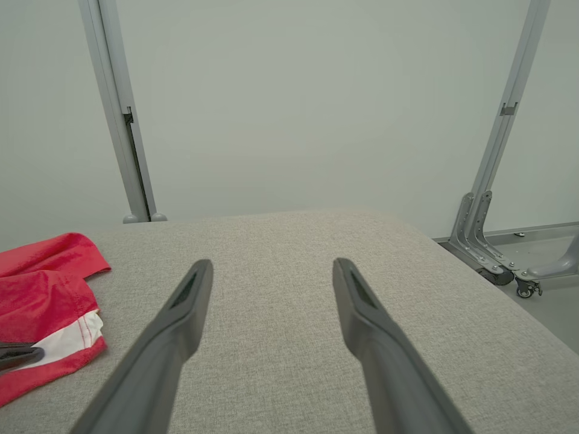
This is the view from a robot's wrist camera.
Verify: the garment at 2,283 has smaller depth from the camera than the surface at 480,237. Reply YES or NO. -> YES
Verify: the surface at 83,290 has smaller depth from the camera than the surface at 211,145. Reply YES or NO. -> YES
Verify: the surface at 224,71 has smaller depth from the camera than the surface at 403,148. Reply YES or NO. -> YES
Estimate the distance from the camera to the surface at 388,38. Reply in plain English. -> 749 mm.
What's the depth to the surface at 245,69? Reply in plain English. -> 700 mm or so.
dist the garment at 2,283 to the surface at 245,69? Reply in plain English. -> Close to 632 mm.
